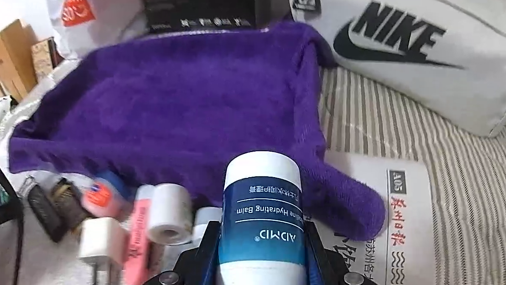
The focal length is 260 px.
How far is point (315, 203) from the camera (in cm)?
15.4
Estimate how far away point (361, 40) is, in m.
0.240
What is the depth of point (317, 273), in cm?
8.3
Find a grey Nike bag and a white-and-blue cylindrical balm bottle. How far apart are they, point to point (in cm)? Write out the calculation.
Grey Nike bag: pixel (431, 14), depth ~ 17.6 cm
White-and-blue cylindrical balm bottle: pixel (261, 284), depth ~ 8.3 cm
Difference in the image plane ~ 24.0 cm
Depth difference = 17.6 - 8.3 = 9.3 cm
Straight-line distance = sqrt(difference in the image plane**2 + depth difference**2) = sqrt(24.0**2 + 9.3**2) = 25.7 cm
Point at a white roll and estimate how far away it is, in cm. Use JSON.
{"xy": [170, 219], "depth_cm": 14.6}
